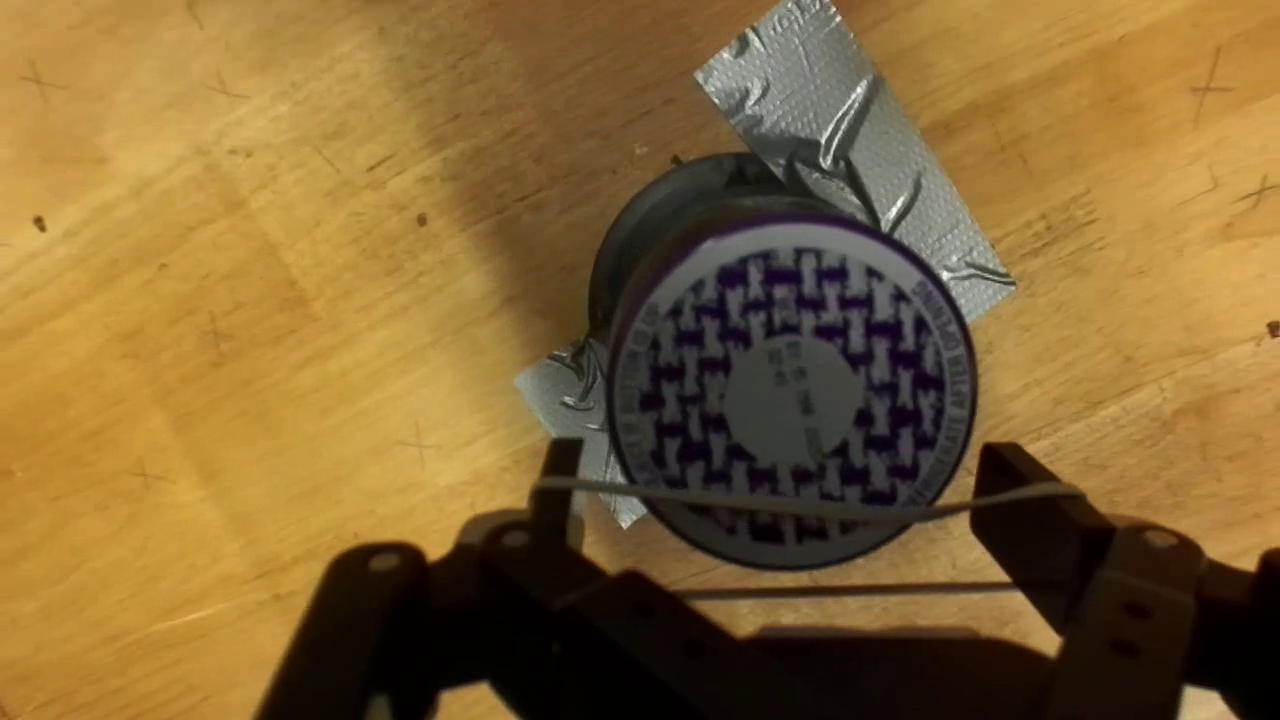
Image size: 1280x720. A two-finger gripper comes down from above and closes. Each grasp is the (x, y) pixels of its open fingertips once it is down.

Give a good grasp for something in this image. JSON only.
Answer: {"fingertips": [[583, 456], [975, 273]]}

